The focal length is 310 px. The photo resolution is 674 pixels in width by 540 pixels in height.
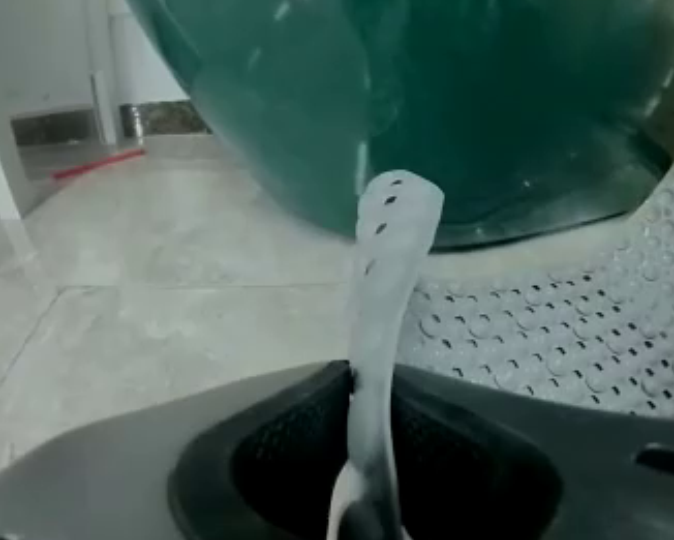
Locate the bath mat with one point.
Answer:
(385, 305)

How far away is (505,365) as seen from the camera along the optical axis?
9.88 inches

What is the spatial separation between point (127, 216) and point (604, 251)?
73.5cm

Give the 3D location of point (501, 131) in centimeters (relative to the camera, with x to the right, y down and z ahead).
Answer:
(15.7, -12.8, 25.4)

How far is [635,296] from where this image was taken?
29.8cm

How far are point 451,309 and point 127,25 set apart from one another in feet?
3.248

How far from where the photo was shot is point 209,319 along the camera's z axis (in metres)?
0.297

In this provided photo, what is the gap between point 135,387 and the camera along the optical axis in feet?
0.779

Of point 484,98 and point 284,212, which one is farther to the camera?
point 284,212

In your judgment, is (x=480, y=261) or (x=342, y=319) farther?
(x=480, y=261)

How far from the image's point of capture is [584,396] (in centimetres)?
22.0

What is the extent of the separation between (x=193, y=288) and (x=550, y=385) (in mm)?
354

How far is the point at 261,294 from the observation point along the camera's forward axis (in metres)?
0.323

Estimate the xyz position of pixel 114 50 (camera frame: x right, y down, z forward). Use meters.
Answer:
(-0.620, -0.563, 0.621)

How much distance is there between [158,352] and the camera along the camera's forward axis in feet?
0.868

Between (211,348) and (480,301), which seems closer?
(211,348)

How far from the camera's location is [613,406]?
0.208 metres

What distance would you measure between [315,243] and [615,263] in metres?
0.424
